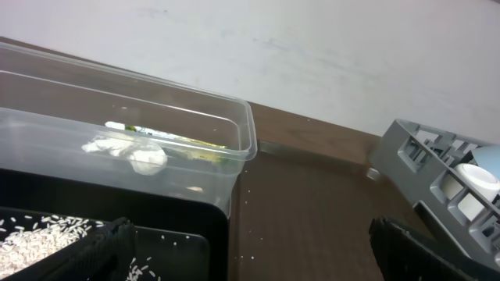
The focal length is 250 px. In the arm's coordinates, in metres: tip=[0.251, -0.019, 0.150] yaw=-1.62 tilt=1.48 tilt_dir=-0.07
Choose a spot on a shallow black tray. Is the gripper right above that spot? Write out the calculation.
Shallow black tray: pixel (174, 218)
Where the gripper would land: below the image
Offset right in the image ≈ -0.037 m
Offset up in the image ≈ 0.118 m
Image right, in the arm's axes = (cos(yaw), sin(yaw)) = (cos(-1.62), sin(-1.62)) = (-0.049, -0.999)
Image up, in the arm's axes = (-sin(yaw), cos(yaw)) = (0.999, -0.049)
Move = offset right · image right + offset up · image up = -0.037 · (-0.049, -0.999) + 0.118 · (0.999, -0.049) = (0.120, 0.031) m
Goal = tip + move = (0.251, -0.019) + (0.120, 0.031) = (0.371, 0.012) m
Distance to move = √(0.120² + 0.031²) = 0.124 m
Lined up (within 0.02 m)? 0.124 ≥ 0.02, so no
